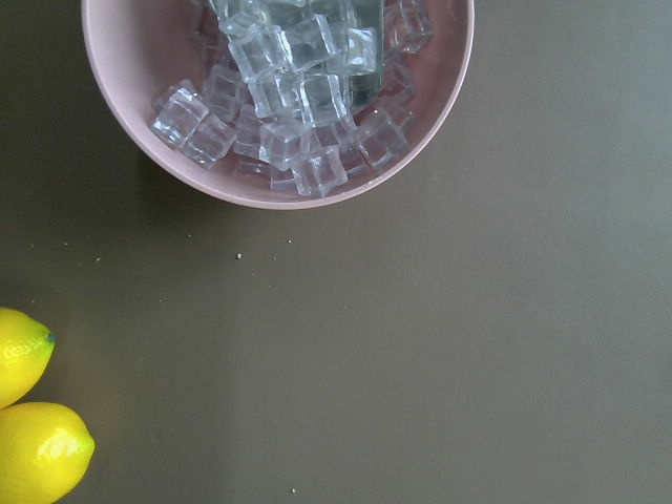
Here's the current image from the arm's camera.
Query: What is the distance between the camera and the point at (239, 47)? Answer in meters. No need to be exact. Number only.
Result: 0.26
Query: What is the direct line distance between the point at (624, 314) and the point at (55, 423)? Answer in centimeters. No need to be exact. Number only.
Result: 40
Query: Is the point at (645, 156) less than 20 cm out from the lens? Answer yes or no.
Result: no
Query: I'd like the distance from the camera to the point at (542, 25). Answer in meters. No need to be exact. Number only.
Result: 0.35
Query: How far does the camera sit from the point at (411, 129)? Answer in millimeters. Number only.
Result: 283
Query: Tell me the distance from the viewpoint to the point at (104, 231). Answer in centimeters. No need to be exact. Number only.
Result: 34
